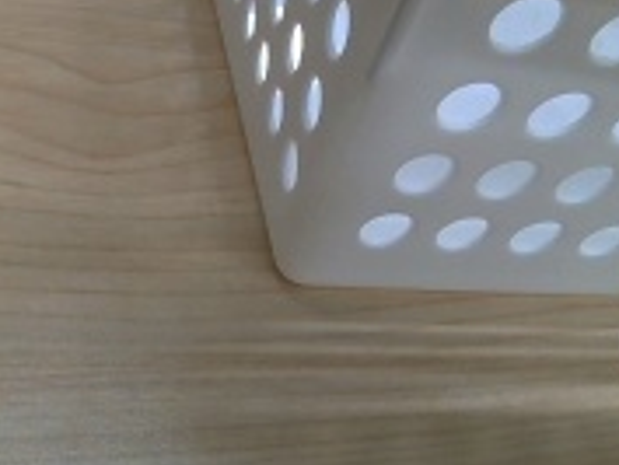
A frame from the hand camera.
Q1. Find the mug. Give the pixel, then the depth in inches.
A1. No mug in this image

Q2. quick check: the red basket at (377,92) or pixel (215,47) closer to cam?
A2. No red basket visible

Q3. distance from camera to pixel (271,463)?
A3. 5.0 inches

